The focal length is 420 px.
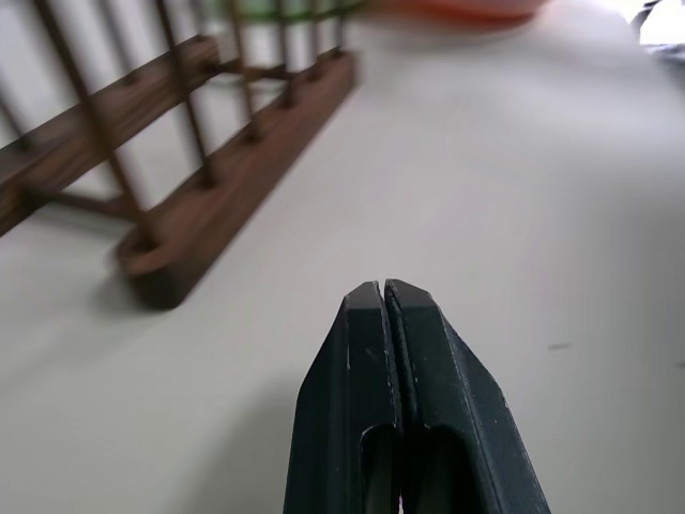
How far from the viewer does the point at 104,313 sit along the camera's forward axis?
145mm

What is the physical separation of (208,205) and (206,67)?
0.526 ft

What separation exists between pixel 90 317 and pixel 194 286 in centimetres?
3.5

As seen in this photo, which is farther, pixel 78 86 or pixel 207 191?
pixel 207 191

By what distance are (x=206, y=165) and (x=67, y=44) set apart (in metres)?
0.064

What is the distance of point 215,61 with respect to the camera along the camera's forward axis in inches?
11.04

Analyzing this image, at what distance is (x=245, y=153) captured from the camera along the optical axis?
181 mm

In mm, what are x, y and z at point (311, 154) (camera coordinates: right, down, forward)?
(-15, -53, 215)

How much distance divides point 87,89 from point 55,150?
0.353ft

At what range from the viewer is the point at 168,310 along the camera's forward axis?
0.146m

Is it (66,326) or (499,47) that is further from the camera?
(499,47)

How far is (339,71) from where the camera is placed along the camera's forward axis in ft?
0.792

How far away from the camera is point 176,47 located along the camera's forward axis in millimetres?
136

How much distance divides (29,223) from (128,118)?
77 millimetres

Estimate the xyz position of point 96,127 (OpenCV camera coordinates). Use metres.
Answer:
(-0.068, -0.036, 0.115)

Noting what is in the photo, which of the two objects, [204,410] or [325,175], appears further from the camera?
[325,175]

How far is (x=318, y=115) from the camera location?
22.1 centimetres

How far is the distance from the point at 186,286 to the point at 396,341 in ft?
0.320

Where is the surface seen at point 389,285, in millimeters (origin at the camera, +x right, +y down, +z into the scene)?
(10, 6, 90)

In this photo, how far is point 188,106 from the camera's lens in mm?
149

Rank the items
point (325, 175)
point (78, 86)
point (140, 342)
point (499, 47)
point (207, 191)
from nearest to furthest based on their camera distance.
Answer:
point (78, 86) → point (140, 342) → point (207, 191) → point (325, 175) → point (499, 47)

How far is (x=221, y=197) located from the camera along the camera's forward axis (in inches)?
6.35

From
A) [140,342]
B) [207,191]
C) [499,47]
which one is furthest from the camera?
[499,47]
